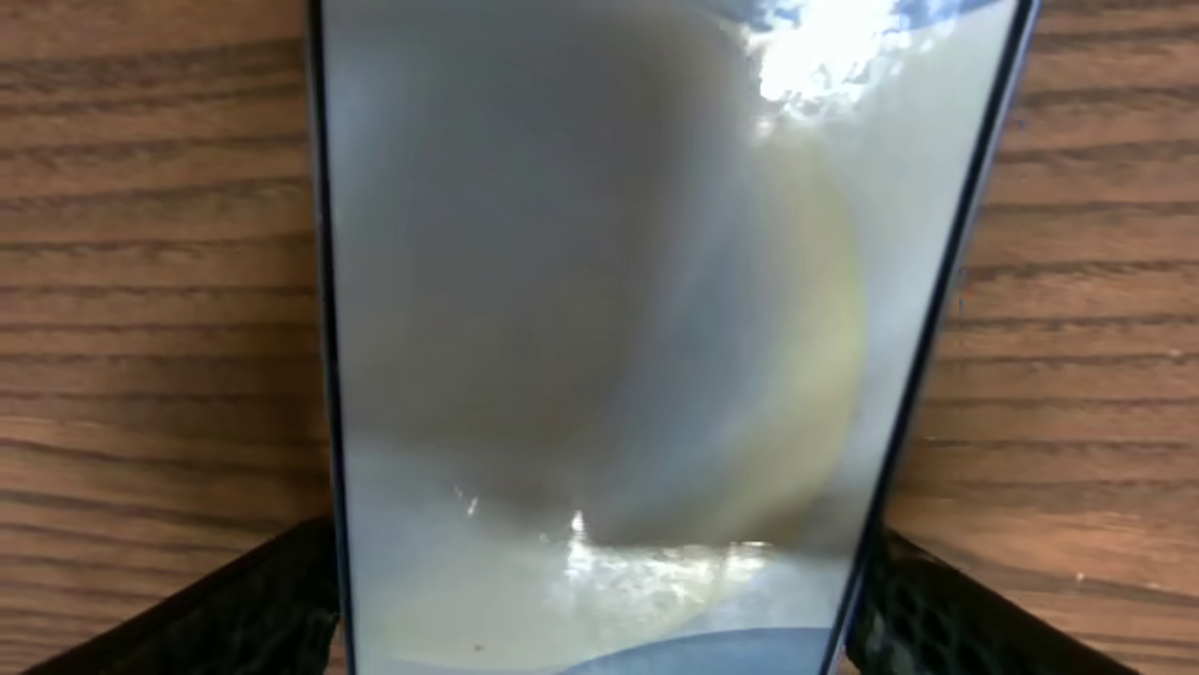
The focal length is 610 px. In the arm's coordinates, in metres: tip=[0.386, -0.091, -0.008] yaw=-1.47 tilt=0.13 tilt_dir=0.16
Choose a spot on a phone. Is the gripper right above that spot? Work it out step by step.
Phone: pixel (651, 188)
Going straight down, the gripper lands at: (594, 554)
Error right in the image ≈ 0.007 m
Error up in the image ≈ 0.056 m
Image right, in the arm's axes = (cos(yaw), sin(yaw)) = (cos(-1.47), sin(-1.47)) = (0.101, -0.995)
Image up, in the arm's axes = (-sin(yaw), cos(yaw)) = (0.995, 0.101)
Move = error right * image right + error up * image up = 0.007 * (0.101, -0.995) + 0.056 * (0.995, 0.101) = (0.056, -0.001) m
Goal = tip + move = (0.386, -0.091) + (0.056, -0.001) = (0.442, -0.092) m
Distance to move = sqrt(0.056^2 + (-0.001)^2) = 0.056 m
Lined up (within 0.02 m)? 0.056 >= 0.02, so no
